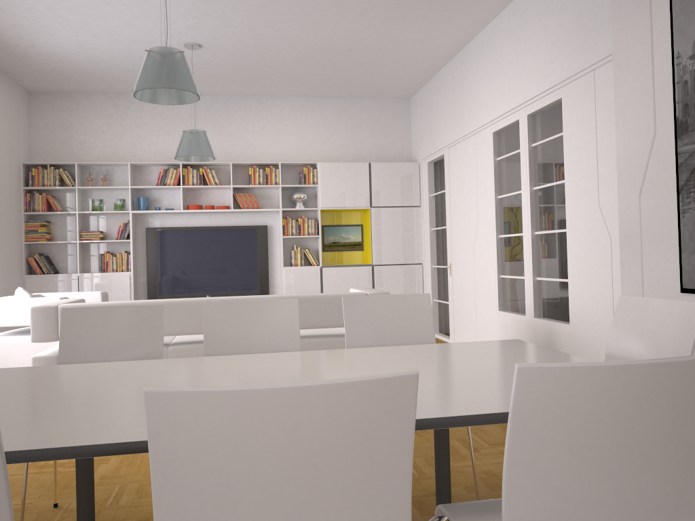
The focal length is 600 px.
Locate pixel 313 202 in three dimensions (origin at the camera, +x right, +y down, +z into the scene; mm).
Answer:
(-498, -661, 8750)

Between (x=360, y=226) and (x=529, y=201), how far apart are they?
12.1 ft

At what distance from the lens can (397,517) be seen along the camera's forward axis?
44.8 inches

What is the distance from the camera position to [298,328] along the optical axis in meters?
3.02

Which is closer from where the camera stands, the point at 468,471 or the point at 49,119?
the point at 468,471

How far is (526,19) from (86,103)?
5965mm

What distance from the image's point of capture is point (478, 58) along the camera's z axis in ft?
21.4

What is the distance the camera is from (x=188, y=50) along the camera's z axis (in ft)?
22.1

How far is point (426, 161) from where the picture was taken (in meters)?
8.39

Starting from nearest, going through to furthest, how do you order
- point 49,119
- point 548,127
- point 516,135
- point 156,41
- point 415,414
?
point 415,414 → point 548,127 → point 516,135 → point 156,41 → point 49,119

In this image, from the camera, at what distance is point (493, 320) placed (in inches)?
248

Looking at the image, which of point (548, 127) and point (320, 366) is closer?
point (320, 366)

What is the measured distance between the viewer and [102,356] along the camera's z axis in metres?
2.86

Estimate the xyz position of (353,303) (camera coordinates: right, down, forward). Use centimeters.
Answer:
(3, 29, 313)

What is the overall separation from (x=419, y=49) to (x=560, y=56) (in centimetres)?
236

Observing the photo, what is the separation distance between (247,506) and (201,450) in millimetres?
136

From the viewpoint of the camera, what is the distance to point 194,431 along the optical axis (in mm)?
1011

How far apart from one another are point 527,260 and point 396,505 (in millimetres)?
4677

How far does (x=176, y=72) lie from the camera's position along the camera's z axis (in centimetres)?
393

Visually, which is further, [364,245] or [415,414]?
[364,245]

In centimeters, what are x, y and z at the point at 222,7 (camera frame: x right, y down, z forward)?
(-117, -225, 564)

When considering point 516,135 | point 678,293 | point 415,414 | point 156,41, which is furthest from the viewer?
point 156,41

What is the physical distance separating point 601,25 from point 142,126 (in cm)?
624
